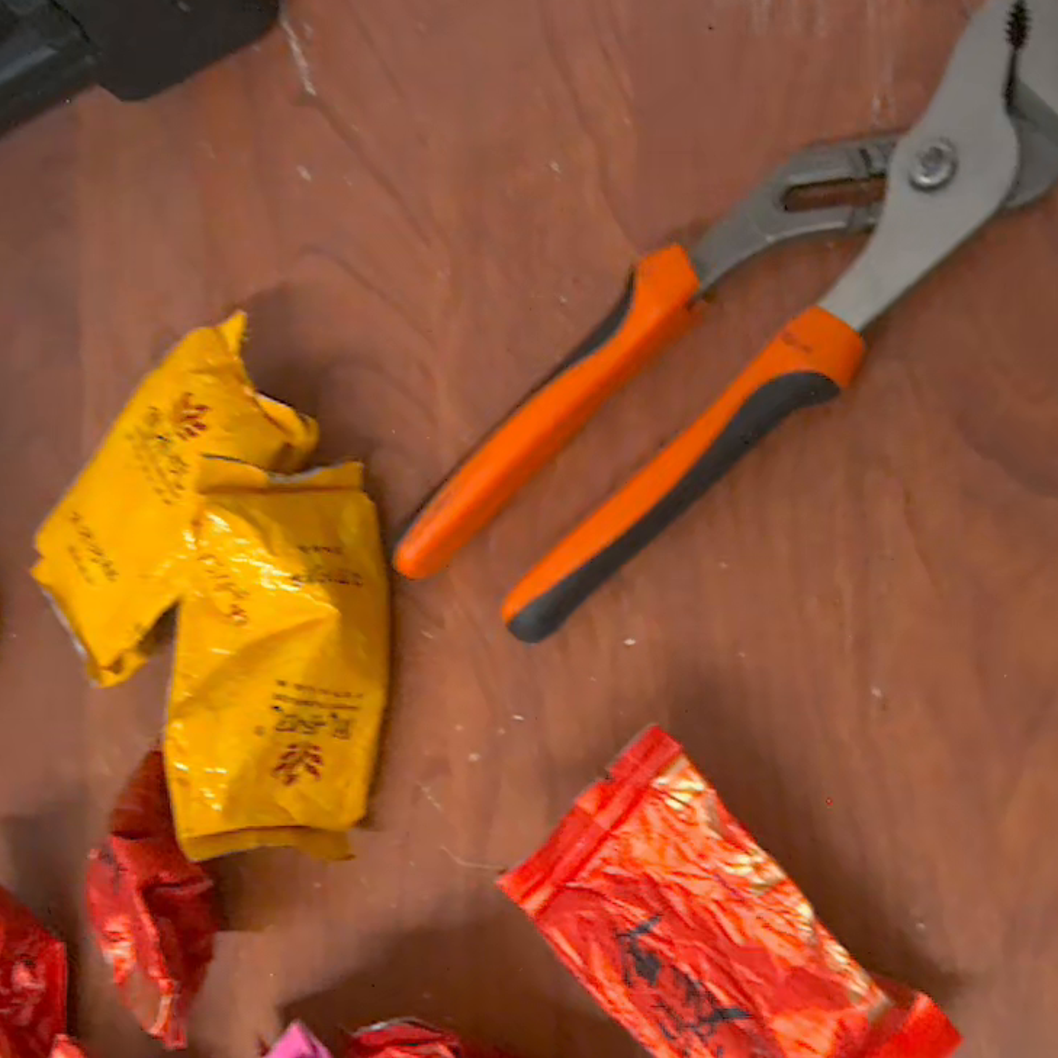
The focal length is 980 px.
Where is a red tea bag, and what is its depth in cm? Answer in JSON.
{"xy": [687, 932], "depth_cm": 22.9}
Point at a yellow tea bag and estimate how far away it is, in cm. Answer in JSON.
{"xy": [280, 678], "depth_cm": 25.9}
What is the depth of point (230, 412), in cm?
28.9
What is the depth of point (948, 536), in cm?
23.4
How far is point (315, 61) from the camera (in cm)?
32.1
